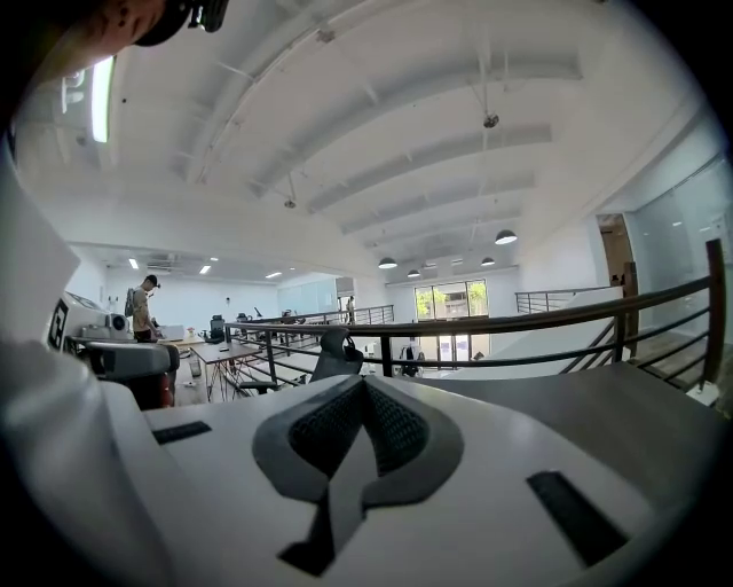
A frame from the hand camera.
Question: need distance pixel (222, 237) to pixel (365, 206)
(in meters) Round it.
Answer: 3.5 metres

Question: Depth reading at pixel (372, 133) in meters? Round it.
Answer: 2.3 metres

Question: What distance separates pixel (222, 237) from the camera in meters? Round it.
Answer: 2.6 metres

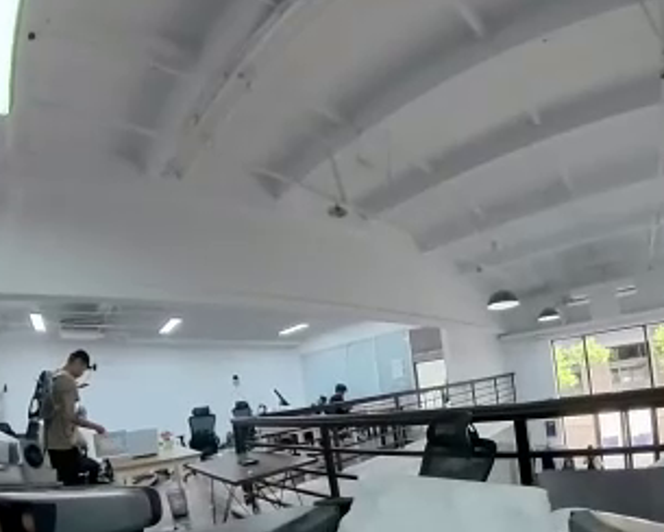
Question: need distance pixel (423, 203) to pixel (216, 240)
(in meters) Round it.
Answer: 2.9 metres

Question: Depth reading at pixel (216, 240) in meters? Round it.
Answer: 4.0 metres

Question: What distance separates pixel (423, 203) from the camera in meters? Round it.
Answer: 5.1 metres

